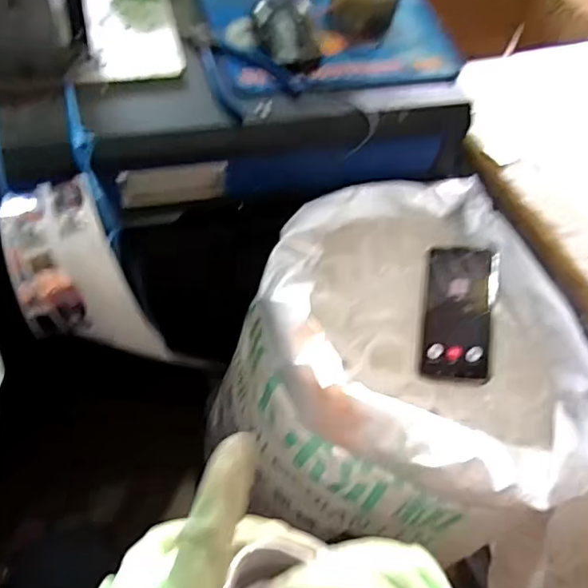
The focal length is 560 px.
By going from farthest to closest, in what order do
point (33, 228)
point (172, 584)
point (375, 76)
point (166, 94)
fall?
1. point (375, 76)
2. point (166, 94)
3. point (33, 228)
4. point (172, 584)

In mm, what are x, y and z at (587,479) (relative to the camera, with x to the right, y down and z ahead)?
(282, 182, 538)

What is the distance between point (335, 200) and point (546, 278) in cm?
24.5

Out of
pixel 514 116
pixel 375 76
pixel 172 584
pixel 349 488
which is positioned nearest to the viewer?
pixel 172 584

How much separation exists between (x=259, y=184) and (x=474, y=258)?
0.264 m

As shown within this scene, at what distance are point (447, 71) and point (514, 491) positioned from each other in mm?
455

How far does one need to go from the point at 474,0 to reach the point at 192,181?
114.8cm

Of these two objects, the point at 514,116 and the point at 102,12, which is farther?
the point at 514,116

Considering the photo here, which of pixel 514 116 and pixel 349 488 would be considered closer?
pixel 349 488

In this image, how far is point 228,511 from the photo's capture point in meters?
0.224

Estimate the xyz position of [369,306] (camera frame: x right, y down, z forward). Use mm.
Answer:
(84, 18, 649)

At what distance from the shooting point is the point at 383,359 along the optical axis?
64.0 centimetres

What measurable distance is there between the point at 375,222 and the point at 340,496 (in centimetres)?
30.0

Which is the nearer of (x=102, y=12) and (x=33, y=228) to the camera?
(x=33, y=228)

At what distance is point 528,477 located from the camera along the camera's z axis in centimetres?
54.1

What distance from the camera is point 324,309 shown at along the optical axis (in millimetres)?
649

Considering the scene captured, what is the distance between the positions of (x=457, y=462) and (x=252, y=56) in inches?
18.11

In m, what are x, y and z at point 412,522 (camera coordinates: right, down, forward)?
(0.122, 0.236, 0.557)

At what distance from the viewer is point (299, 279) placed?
56.3 centimetres

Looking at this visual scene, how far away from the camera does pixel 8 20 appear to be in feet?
1.694

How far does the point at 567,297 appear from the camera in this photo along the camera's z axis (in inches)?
24.52

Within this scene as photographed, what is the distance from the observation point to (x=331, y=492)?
22.63 inches

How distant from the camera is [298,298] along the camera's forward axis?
526 millimetres
